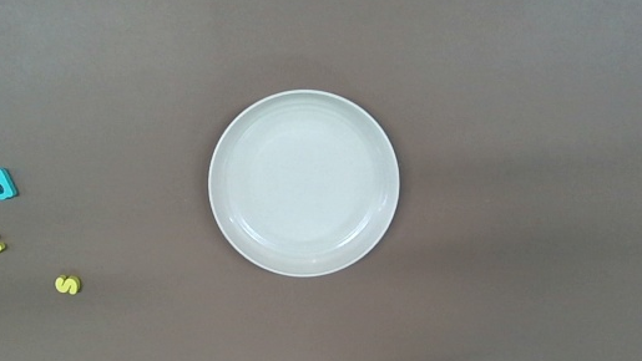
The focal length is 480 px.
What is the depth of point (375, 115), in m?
0.500
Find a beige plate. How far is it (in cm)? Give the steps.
Position in the image: (304, 182)
Opposite edges: (208, 184), (399, 184)
Size in pixels = 399 − 208 = 191 px
Real size ≈ 19.9 cm
Distance from the camera = focal length × real size ÷ size in pixels = 480 × 19.9 ÷ 191 = 50.0 cm
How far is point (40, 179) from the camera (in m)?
0.516
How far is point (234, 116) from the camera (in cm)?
49.9
